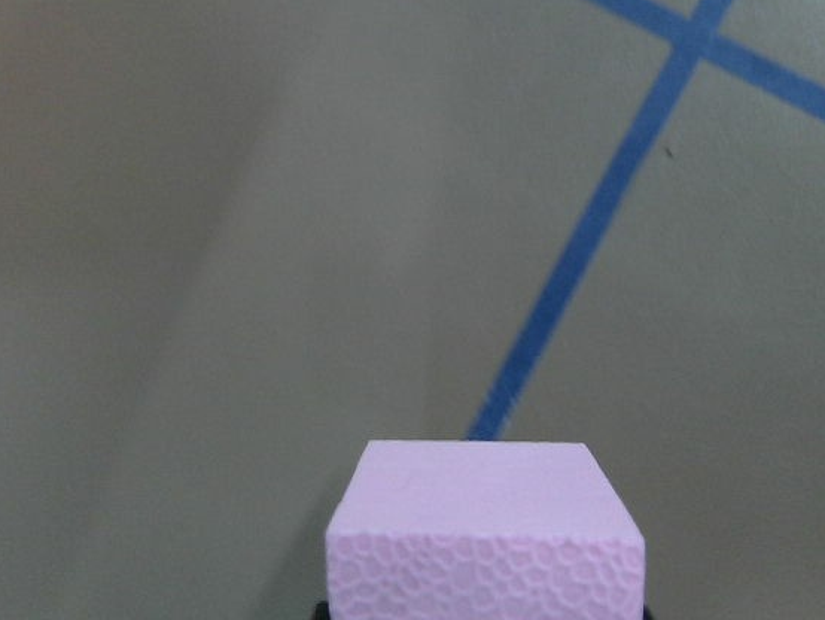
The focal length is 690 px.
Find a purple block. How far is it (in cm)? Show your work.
Location: (448, 529)
Edges: (326, 530), (638, 530)
Apparent size = 638 − 326 = 312 px
True size ≈ 5.9 cm
Distance from the camera = focal length × true size ÷ apparent size = 690 × 5.9 ÷ 312 = 13.0 cm
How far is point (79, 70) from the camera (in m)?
0.257
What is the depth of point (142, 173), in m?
0.253
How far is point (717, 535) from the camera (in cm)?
23.2
